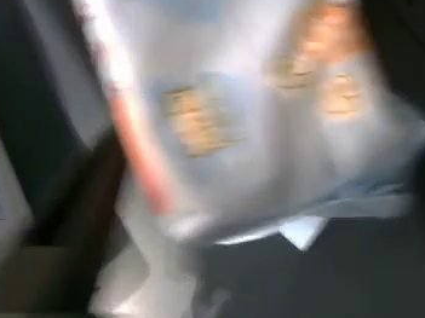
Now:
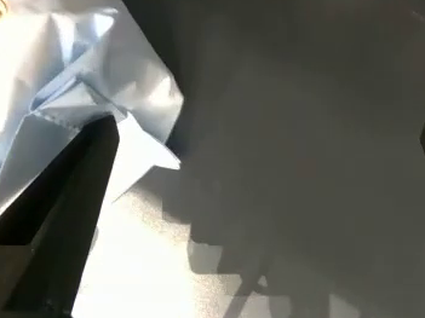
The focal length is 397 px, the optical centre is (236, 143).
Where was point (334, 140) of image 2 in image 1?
[407, 287]
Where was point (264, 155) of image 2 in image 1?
[335, 271]
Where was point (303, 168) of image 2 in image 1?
[367, 301]
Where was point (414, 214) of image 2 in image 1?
out of view
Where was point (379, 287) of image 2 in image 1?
out of view
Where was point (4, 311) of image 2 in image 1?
on the gripper
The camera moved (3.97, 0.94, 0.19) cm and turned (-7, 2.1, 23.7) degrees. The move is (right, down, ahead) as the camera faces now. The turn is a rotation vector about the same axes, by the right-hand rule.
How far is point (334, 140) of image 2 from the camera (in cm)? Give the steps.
Match in image 1: (407, 287)
Lens distortion: small
With the camera's turn undone = (407, 287) rotated by (7, -2.1, -23.7) degrees = (418, 160)
Parallax in x = 418 - 334 = 84 px
Pixels from centre = 418 - 236 = 182 px
Depth = (focal length · move right - pixels from centre · move ahead) / parallax = (397 · 3.97 - 182 · 0.19) / 84 = (1576.09 - 34.58) / 84 = 1541.51 / 84 = 18.4 cm
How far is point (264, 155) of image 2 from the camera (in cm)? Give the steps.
Match in image 1: (335, 271)
Lens distortion: small
With the camera's turn undone = (335, 271) rotated by (7, -2.1, -23.7) degrees = (350, 174)
Parallax in x = 350 - 264 = 86 px
Pixels from centre = 350 - 236 = 114 px
Depth = (focal length · move right - pixels from centre · move ahead) / parallax = (397 · 3.97 - 114 · 0.19) / 86 = (1576.09 - 21.66) / 86 = 1554.43 / 86 = 18.1 cm
